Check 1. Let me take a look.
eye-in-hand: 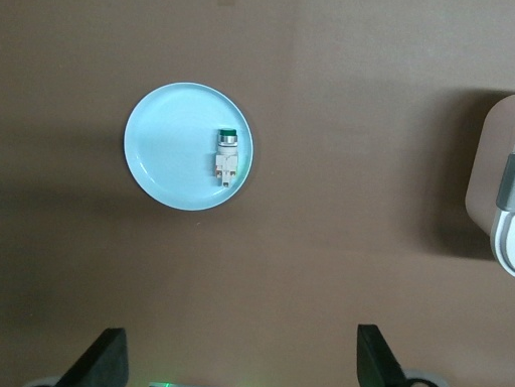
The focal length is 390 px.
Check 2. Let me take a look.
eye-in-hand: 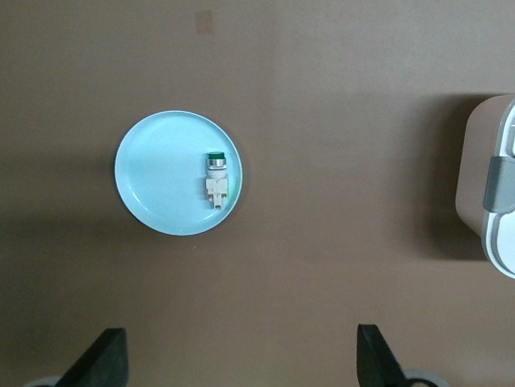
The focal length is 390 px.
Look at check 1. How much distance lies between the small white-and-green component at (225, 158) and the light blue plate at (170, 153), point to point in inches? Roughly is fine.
~4 inches
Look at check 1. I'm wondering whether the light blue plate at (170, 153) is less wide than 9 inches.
yes
